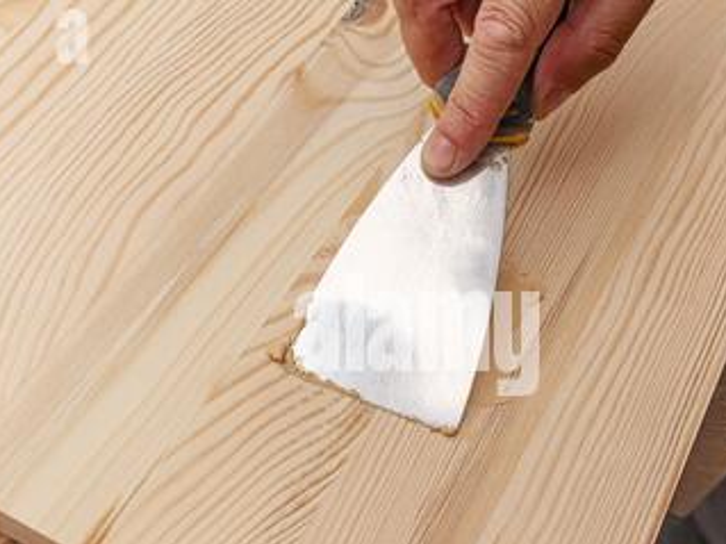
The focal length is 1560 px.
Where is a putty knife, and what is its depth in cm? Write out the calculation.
Pixel: (415, 285)
Endpoints: (365, 399), (529, 80)
Apparent size = √((529 − 365)² + (399 − 80)²) = 359 px
Actual size ≈ 11.6 cm
Depth = focal length × actual size ÷ apparent size = 1560 × 11.6 ÷ 359 = 50.4 cm
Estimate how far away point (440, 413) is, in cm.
48.8
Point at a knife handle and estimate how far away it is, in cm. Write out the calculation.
Pixel: (513, 117)
Endpoints: (435, 92), (533, 119)
Apparent size = √((533 − 435)² + (119 − 92)²) = 102 px
Actual size ≈ 3.4 cm
Depth = focal length × actual size ÷ apparent size = 1560 × 3.4 ÷ 102 = 52.0 cm
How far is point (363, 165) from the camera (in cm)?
53.7
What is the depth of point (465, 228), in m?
0.518
